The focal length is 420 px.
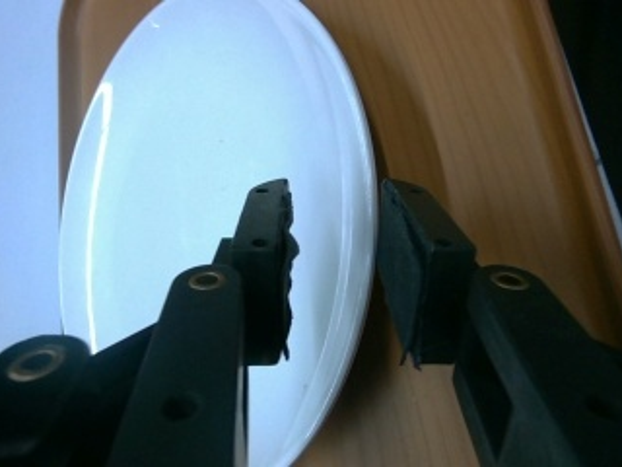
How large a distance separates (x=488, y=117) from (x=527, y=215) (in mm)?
27

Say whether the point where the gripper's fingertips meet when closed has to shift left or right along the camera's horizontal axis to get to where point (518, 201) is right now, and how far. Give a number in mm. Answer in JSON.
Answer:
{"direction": "right", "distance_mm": 41}

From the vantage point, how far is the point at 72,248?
246mm

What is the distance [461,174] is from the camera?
112 millimetres

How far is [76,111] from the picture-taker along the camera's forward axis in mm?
270

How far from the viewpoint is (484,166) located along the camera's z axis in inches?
4.25

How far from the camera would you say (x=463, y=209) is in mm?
112

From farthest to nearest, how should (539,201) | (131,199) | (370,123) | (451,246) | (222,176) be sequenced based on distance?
(131,199)
(222,176)
(370,123)
(539,201)
(451,246)

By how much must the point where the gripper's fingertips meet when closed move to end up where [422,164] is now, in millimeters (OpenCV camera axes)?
(22, -26, 6)

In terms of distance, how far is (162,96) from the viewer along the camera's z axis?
0.213 m

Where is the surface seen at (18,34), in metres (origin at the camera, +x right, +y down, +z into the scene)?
(-0.279, -0.190, 0.393)

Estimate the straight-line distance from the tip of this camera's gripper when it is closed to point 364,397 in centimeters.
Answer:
3.9

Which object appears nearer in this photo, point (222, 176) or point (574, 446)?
point (574, 446)

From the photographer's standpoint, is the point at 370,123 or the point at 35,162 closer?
the point at 370,123

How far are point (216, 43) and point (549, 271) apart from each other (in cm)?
16.0

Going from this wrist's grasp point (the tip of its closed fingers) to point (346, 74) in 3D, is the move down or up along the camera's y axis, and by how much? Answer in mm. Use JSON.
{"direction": "up", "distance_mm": 56}

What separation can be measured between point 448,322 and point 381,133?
0.200ft

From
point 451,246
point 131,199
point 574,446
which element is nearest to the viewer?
point 574,446

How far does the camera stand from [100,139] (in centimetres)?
24.7

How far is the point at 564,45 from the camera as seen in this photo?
3.92 inches

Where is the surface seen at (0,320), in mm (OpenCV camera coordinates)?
(-272, 76, 362)

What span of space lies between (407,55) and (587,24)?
4.6 centimetres

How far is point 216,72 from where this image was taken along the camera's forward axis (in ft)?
0.607

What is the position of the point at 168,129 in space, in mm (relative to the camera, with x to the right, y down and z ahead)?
(-71, -52, 208)

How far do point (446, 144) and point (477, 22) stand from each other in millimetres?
34

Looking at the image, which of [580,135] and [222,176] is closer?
[580,135]
